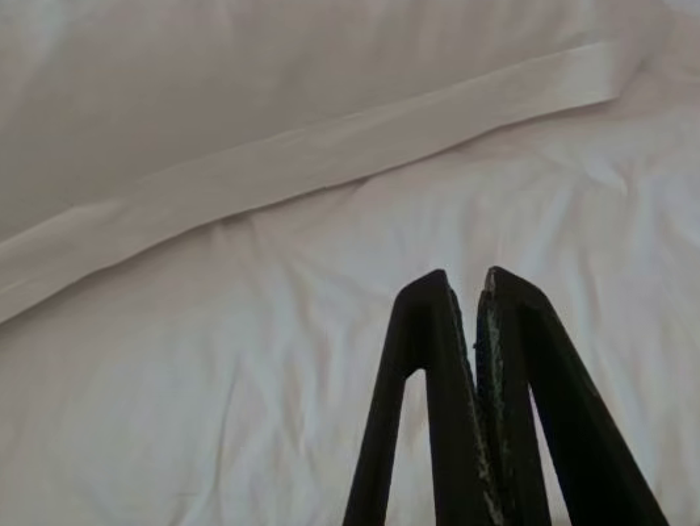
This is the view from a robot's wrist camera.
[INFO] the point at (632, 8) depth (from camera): 685 millimetres.
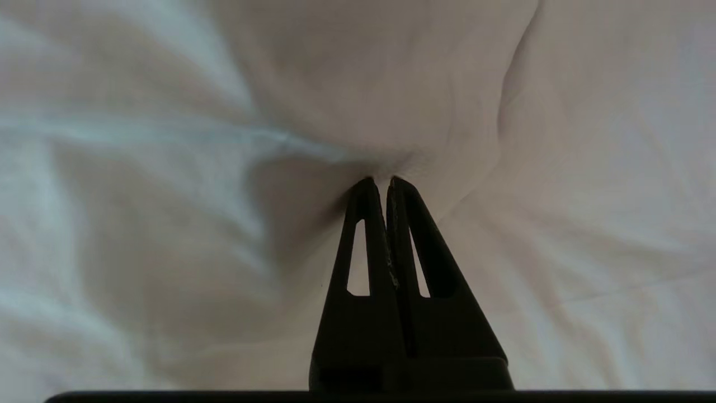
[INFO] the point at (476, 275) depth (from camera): 202 millimetres.
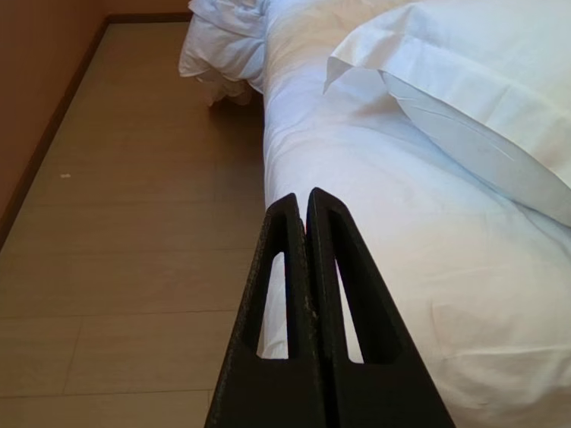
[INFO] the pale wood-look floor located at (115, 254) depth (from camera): 1080 millimetres.
